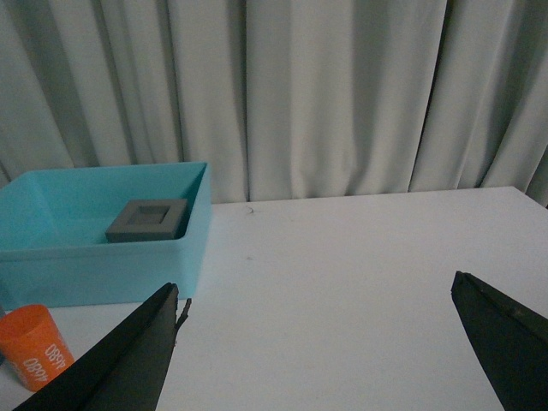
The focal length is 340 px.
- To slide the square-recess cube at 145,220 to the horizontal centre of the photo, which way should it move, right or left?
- Right
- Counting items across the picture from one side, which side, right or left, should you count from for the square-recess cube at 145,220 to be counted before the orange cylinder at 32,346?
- Right
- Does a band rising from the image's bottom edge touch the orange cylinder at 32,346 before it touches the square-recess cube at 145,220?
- Yes
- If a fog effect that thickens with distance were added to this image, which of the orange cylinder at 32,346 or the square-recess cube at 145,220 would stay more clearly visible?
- The orange cylinder
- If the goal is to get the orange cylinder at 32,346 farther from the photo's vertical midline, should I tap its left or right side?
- Right
